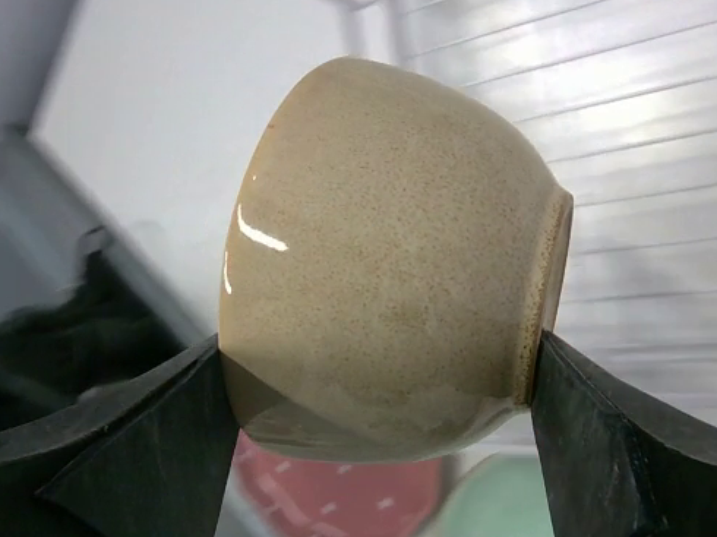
The side of the image the mint-green plate at pixel (493, 533) must move toward to reach the pink dotted plate at pixel (341, 511) is the left.
Given the location of the mint-green plate at pixel (493, 533), the move that brings the cream-beige speckled bowl at pixel (400, 226) there in camera terms is 0.060m right, 0.185m down and 0.270m forward.
Along the image's vertical axis, the cream-beige speckled bowl at pixel (400, 226) is displaced from the pink dotted plate at pixel (341, 511) in this direction: up.
the pink dotted plate at pixel (341, 511) is the destination; in depth from the camera, the cream-beige speckled bowl at pixel (400, 226) goes farther
